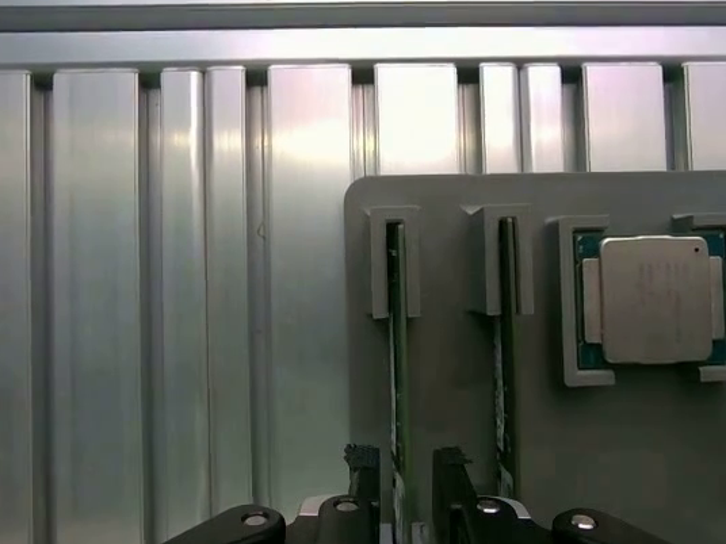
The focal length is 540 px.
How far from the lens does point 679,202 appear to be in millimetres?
191

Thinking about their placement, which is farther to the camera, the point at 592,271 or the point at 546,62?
the point at 546,62

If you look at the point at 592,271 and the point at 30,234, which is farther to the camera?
the point at 30,234

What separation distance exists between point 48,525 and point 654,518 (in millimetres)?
221

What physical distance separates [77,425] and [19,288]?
5.5 centimetres

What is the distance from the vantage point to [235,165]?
20.1 cm

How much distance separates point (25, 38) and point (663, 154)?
24.5cm

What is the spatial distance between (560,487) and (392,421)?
0.214 ft

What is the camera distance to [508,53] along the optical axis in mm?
201

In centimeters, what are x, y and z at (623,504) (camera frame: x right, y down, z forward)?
(9.4, 8.3, 18.8)

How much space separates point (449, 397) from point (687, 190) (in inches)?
4.59

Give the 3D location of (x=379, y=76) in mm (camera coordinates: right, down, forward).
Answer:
(7, -74, 201)

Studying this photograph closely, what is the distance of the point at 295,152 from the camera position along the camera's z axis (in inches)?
7.85

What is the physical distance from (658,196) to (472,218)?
7.1 cm

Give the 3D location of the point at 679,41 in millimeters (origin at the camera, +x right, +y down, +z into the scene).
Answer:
(123, -90, 201)

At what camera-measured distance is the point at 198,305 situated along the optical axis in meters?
0.20

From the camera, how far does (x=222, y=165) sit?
0.660 ft

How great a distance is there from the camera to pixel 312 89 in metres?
0.20

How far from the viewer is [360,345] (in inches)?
7.49

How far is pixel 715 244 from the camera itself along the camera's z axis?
179 millimetres

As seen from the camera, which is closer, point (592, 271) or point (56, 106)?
point (592, 271)
